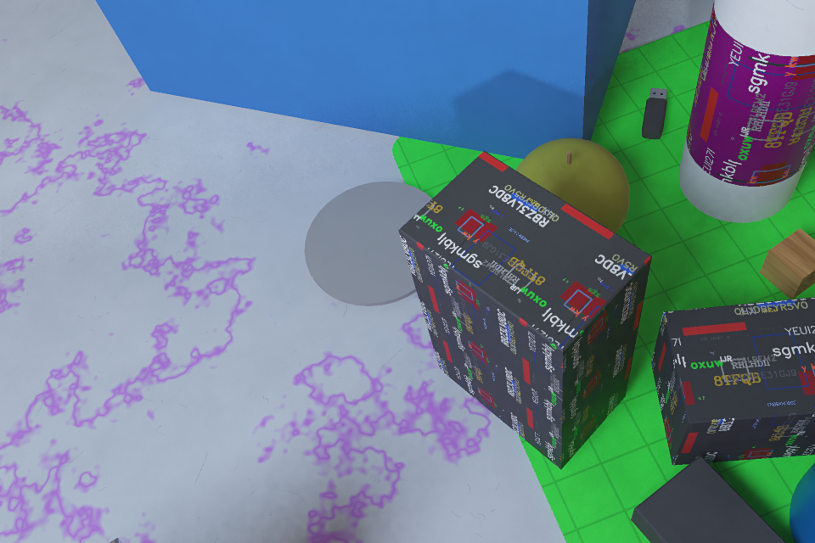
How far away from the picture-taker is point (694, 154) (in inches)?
20.20

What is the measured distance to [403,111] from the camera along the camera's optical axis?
0.593 metres

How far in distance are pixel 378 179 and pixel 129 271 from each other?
20.0 cm

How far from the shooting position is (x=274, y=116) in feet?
2.160

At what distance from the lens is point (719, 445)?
1.407 ft

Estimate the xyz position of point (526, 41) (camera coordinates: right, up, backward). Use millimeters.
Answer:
(74, 142, -491)

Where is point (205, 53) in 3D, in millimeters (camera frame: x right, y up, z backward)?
(-158, 170, -620)

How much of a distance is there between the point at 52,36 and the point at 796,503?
732 mm

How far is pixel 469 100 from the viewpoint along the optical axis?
0.556 meters

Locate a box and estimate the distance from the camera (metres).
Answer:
[527,303], 0.345 metres

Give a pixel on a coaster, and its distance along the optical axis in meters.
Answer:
(364,243), 0.568 meters

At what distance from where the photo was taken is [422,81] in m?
0.557

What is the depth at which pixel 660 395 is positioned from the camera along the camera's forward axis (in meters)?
0.472

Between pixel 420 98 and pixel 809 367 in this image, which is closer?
pixel 809 367

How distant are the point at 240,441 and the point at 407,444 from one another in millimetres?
109

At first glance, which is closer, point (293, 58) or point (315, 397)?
point (315, 397)

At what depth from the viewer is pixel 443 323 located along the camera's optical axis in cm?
43.2

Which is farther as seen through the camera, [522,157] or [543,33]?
[522,157]

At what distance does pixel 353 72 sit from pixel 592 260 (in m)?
0.291
